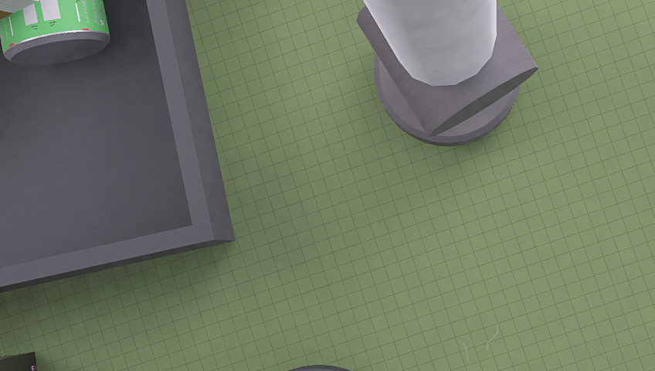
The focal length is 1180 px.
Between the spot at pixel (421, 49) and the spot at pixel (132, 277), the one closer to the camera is the spot at pixel (421, 49).
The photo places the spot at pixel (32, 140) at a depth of 86 cm.
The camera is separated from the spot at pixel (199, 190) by 77 cm.
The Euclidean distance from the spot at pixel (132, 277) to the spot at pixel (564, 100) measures 33 cm.
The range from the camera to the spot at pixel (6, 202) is 86 cm.
